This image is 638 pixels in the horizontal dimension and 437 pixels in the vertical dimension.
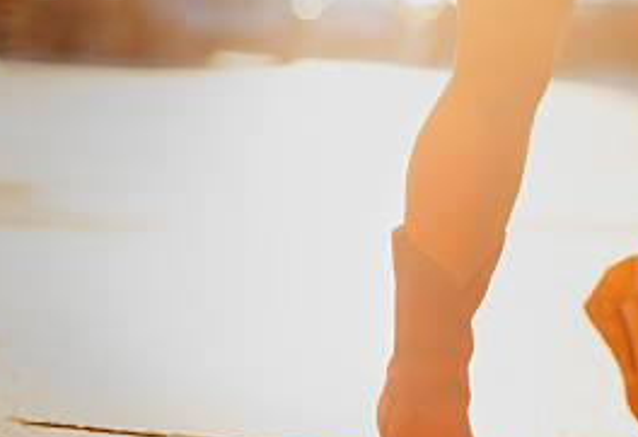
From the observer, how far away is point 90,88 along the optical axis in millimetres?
19424

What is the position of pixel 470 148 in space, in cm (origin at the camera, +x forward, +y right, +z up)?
(374, 23, 11)

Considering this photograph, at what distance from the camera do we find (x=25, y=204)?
9.05 meters

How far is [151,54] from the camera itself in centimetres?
2616

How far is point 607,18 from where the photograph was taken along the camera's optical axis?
28894 millimetres

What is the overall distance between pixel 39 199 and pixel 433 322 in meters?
5.68

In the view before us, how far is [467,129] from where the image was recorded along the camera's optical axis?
374 centimetres

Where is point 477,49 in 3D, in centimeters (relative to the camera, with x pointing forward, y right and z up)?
(371, 24, 26)

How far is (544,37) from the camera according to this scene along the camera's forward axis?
3.71 m

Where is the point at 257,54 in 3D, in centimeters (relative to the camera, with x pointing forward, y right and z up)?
(2693, -68, 181)

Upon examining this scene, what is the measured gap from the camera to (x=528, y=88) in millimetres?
3726

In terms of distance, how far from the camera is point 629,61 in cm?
2907

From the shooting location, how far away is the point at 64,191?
9726mm
